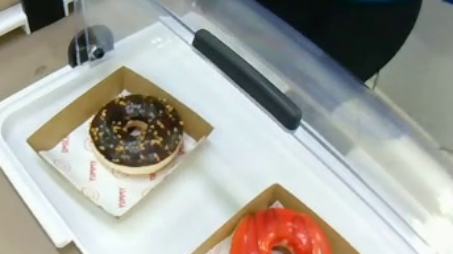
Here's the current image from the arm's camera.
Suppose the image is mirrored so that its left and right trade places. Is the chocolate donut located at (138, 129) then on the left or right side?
Right.
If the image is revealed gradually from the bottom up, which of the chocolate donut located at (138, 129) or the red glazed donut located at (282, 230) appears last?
The chocolate donut.
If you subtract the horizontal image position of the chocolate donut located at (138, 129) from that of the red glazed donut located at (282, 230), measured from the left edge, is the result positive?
Yes.
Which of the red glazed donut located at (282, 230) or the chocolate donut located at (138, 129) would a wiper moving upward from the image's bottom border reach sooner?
The red glazed donut.
